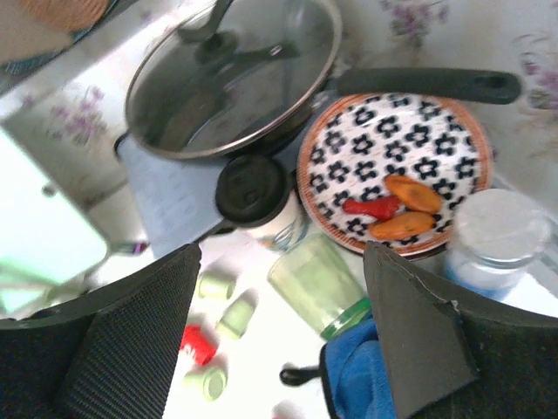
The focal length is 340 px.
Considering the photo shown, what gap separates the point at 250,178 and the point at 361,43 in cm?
35.3

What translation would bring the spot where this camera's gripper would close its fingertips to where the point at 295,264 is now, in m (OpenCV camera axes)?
(0.020, 0.036, 0.203)

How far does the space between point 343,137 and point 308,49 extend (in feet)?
0.439

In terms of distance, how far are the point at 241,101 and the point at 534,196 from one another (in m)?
0.398

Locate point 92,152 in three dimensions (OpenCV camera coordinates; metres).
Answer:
(-0.332, -0.104, 0.598)

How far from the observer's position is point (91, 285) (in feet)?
1.725

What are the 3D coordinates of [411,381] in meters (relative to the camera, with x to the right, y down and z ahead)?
(0.036, 0.047, 0.094)

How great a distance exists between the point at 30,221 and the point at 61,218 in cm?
3.7

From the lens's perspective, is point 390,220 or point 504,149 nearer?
point 390,220

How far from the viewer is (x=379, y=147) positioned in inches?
16.20

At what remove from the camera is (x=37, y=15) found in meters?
0.370

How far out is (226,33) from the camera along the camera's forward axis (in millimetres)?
421

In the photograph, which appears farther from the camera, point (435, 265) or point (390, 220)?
point (390, 220)

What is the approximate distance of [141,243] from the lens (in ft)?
1.741

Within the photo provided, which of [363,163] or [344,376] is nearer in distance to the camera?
[344,376]

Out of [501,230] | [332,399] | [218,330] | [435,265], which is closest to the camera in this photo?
[501,230]

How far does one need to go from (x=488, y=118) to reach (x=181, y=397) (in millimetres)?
495

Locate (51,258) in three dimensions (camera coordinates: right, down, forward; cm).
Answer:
(-31.7, 6.5, 46.6)

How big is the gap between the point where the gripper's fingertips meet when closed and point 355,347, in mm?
208

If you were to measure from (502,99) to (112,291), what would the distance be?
0.306m

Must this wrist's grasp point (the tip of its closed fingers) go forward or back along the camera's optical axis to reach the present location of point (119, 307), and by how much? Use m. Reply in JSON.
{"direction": "back", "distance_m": 0.068}

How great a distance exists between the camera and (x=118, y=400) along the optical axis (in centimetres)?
8.0

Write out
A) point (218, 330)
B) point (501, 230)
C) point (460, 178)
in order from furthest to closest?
point (218, 330), point (460, 178), point (501, 230)

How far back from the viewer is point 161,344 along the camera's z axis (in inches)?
4.19

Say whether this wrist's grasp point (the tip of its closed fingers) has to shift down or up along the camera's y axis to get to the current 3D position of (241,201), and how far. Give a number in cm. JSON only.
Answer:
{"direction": "up", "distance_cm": 2.9}

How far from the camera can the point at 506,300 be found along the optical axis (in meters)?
0.340

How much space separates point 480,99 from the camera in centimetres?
28.6
